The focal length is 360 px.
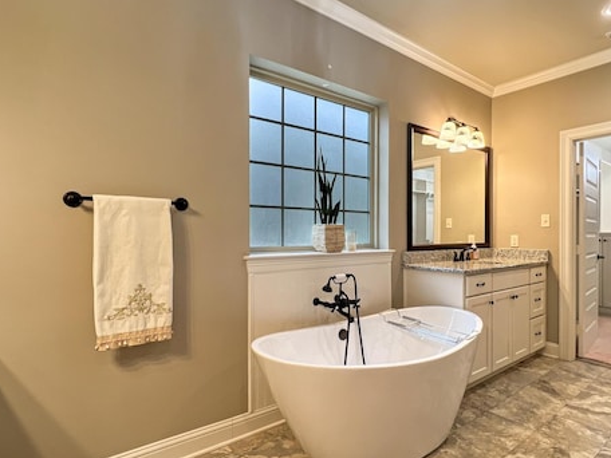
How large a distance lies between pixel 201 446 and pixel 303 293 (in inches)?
38.3

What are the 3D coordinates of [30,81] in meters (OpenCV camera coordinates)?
(-1.10, -0.59, 1.59)

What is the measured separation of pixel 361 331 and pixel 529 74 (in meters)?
2.87

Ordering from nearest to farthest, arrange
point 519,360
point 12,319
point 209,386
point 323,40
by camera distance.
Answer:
1. point 12,319
2. point 209,386
3. point 323,40
4. point 519,360

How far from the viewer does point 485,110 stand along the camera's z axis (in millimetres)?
3548

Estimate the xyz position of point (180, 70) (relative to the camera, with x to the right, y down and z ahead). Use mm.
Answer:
(-615, -789, 1915)

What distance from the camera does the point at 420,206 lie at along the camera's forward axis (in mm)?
2976

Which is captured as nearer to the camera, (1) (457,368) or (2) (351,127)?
(1) (457,368)

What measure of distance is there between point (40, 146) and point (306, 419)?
5.22 ft

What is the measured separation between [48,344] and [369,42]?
103 inches

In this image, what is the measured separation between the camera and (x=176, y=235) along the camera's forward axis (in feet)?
6.17

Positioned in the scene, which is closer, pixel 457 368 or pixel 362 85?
pixel 457 368

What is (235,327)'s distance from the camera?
2.03 m

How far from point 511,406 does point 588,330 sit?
165 centimetres

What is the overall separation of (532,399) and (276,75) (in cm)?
275

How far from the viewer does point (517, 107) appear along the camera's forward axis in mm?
3418

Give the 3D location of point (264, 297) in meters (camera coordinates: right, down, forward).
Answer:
(-0.23, 0.41, 2.11)

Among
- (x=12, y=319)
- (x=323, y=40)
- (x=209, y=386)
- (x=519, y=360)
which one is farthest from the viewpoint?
(x=519, y=360)

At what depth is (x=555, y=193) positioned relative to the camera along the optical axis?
10.2 feet

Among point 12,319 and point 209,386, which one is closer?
point 12,319

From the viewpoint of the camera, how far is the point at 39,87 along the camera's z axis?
1.61 metres

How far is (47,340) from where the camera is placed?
1584 millimetres

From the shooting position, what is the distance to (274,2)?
2.22 m
